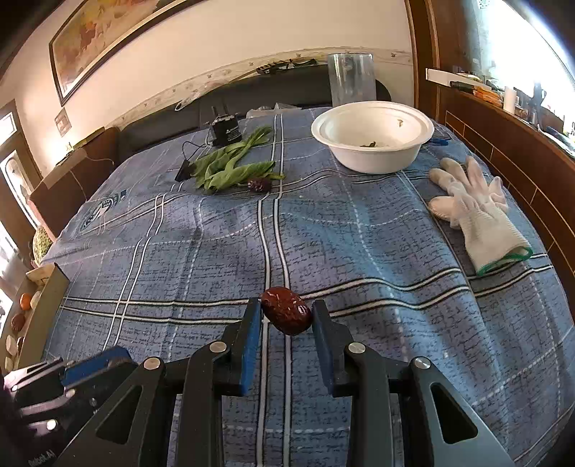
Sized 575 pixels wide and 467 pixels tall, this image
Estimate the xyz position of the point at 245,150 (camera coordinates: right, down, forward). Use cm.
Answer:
(-6.2, -15.9, 33.3)

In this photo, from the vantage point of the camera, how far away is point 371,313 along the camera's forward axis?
0.12 m

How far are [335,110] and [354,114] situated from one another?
1.12 inches

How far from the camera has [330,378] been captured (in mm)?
67

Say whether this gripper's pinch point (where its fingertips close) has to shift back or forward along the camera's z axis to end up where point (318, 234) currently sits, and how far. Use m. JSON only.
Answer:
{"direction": "forward", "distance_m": 0.032}

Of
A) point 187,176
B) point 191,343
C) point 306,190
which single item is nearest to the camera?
point 191,343

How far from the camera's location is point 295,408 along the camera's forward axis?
9.8 centimetres

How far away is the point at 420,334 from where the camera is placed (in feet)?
0.33

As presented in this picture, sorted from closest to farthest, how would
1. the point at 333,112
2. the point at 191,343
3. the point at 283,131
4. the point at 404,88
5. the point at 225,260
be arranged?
the point at 191,343, the point at 225,260, the point at 333,112, the point at 283,131, the point at 404,88

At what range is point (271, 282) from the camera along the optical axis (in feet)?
0.52

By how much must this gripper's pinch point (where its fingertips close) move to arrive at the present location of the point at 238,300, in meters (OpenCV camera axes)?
(-0.033, 0.001, 0.024)

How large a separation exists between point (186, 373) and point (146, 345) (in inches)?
4.38

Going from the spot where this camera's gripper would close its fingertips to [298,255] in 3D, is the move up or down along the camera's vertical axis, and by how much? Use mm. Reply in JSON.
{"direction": "up", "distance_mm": 31}

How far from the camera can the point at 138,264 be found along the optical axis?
0.20 metres

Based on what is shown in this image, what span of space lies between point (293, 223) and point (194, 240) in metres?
0.10

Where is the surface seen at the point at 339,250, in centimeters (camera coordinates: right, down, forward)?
(3.8, 0.2, 14.9)

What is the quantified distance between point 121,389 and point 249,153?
0.35 metres

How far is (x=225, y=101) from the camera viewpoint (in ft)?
3.31

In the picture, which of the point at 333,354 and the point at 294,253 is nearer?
the point at 333,354

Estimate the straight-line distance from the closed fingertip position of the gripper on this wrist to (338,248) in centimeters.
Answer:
5.6

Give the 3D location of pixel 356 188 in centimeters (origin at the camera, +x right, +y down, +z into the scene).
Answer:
(7.5, -6.1, 21.4)

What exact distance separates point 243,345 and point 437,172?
250 mm

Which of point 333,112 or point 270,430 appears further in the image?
point 333,112

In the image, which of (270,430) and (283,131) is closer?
(270,430)

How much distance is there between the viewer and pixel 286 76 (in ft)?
3.02

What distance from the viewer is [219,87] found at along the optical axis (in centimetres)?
100.9

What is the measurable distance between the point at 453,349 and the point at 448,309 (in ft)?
0.09
